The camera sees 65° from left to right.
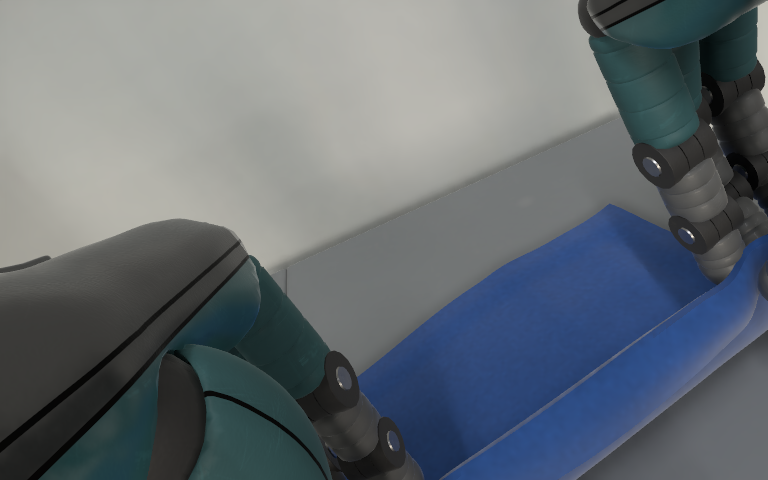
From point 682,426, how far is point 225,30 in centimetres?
27.7

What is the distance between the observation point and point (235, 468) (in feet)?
0.283

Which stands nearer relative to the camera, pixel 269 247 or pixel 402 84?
pixel 402 84

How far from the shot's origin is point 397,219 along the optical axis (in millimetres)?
382

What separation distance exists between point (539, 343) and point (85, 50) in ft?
0.881

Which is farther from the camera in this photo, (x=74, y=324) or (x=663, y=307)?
(x=663, y=307)

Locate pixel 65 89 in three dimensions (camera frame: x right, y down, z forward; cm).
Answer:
(-17.0, -8.0, 32.0)

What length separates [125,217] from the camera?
37.1 centimetres

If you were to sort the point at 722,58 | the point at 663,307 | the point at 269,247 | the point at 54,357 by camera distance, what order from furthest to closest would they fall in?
the point at 269,247 → the point at 663,307 → the point at 722,58 → the point at 54,357

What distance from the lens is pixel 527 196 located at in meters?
0.344

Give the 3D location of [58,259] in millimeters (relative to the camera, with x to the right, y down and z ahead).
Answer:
(-51, 3, 94)

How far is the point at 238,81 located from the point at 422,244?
0.454ft

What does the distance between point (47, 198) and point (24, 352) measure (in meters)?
0.336

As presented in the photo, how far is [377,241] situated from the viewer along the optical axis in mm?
374

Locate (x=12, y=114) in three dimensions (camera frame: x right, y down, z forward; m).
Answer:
(-0.201, -0.068, 0.324)

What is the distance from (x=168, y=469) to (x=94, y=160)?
308 mm

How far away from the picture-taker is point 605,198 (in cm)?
31.6

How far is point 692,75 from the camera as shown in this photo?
0.172m

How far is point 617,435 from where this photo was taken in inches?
6.76

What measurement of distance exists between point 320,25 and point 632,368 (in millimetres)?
234

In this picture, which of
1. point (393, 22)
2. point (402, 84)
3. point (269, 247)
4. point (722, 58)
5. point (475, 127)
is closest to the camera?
point (722, 58)

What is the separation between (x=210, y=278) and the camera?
110 millimetres

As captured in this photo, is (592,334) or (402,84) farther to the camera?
(402,84)
